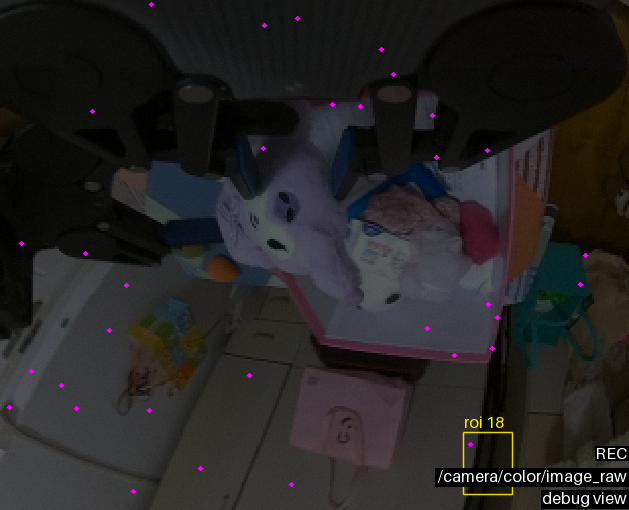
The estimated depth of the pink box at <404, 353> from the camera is 361 mm.
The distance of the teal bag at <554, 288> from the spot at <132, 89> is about 942 mm.
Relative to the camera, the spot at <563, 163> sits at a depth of 800 mm.
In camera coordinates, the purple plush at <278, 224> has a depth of 162 mm.
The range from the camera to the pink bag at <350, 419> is 881 mm.
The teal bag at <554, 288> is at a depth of 715 mm.
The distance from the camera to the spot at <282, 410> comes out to 1088 mm.
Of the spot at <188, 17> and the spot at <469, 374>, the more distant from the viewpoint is the spot at <469, 374>.
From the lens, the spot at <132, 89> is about 54 mm away.
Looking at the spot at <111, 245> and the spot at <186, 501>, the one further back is the spot at <186, 501>.
